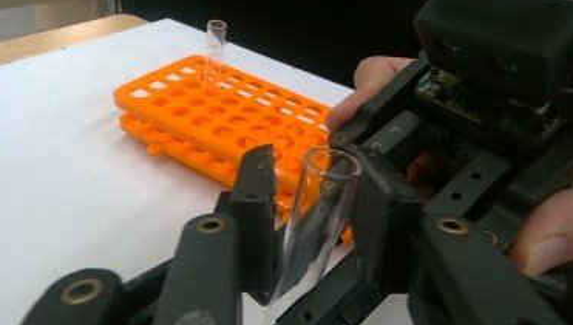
Q1. Tell me how far into the scene pixel (x=240, y=192) sits, measured from the camera. No need to be exact.
A1. around 8 centimetres

Q2. Guess how far pixel (x=22, y=16) is from the lens. No need to be exact.
A2. around 195 centimetres

Q3. Say whether pixel (x=386, y=22) sits closer to the lens than pixel (x=291, y=30) does. Answer yes or no.
A3. yes

Q4. Give an estimate of the distance between pixel (x=542, y=268) and pixel (x=291, y=30). No need to be exact.
A4. around 115 centimetres

Q5. What distance is there between pixel (x=405, y=246) and pixel (x=22, y=16)? No need to be exact.
A5. around 262 centimetres

